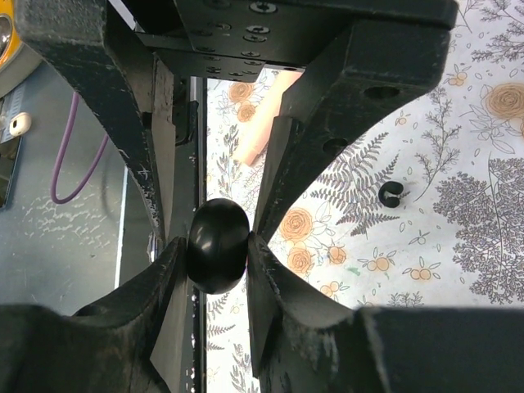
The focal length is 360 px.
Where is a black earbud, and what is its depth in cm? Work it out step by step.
Pixel: (392, 188)
Opposite edges: (386, 206), (393, 181)
Span in the image = √((393 − 386)² + (206 − 181)²) = 26 px
True span ≈ 2.6 cm
Depth = focal length × true span / span in the image = 360 × 2.6 / 26 = 36.0 cm
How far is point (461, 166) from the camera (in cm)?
33.8
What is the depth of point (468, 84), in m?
0.358
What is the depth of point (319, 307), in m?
0.075
